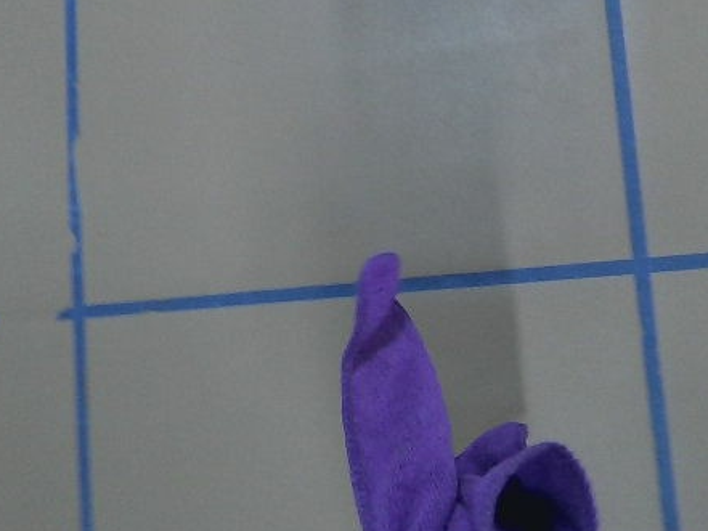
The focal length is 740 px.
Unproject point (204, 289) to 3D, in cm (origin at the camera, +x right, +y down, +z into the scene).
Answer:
(-10.8, 1.7, 53.7)

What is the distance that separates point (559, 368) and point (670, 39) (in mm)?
226

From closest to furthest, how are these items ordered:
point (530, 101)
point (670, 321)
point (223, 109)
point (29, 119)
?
1. point (670, 321)
2. point (530, 101)
3. point (223, 109)
4. point (29, 119)

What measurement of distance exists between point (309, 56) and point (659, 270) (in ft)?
0.923

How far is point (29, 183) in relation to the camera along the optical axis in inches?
22.73

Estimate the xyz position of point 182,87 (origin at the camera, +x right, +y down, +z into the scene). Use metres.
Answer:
(-0.128, -0.133, 0.556)

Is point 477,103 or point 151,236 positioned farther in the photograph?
point 151,236

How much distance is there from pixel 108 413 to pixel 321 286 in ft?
0.605

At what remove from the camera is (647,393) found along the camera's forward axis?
0.465 meters

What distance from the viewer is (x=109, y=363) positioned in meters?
0.548

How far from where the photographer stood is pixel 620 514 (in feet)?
1.519

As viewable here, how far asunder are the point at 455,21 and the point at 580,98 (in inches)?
4.01

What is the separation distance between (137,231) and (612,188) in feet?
1.108

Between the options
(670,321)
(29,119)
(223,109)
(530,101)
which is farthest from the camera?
(29,119)

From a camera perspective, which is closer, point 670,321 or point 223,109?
point 670,321

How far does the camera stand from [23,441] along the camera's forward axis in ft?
1.835

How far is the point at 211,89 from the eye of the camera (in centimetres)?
55.0

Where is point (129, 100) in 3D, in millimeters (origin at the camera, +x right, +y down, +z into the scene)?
(-170, -125, 565)

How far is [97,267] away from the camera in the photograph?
55.8 cm

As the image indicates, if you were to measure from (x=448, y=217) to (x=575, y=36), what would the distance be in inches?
5.80

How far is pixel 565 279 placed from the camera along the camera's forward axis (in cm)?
48.2

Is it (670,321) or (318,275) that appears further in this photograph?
(318,275)

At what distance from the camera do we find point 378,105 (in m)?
0.520
